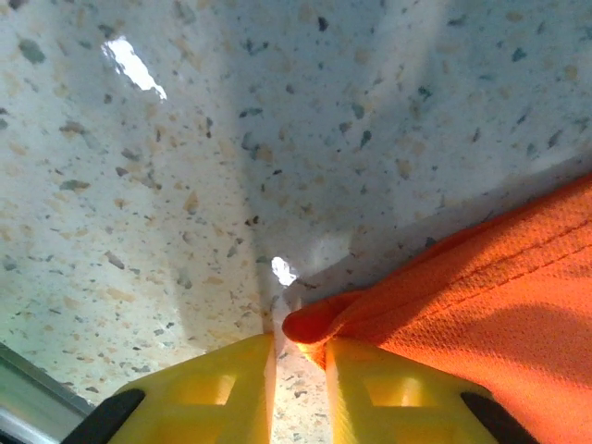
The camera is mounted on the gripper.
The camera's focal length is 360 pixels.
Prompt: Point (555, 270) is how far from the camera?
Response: ~0.076 meters.

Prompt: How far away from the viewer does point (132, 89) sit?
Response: ~0.061 meters.

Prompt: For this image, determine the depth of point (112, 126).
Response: ~0.064 meters.

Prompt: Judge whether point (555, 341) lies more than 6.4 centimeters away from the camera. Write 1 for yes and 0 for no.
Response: 1

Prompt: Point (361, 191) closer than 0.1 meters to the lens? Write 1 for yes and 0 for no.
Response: 1

